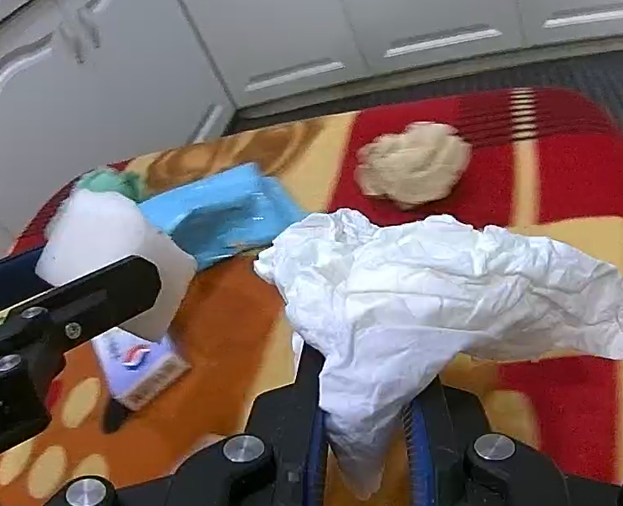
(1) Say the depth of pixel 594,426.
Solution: about 0.177 m
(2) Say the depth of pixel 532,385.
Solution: about 0.202 m
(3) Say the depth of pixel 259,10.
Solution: about 1.328 m
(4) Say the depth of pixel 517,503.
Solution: about 0.064 m
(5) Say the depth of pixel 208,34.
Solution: about 1.418 m
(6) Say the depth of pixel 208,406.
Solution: about 0.264 m
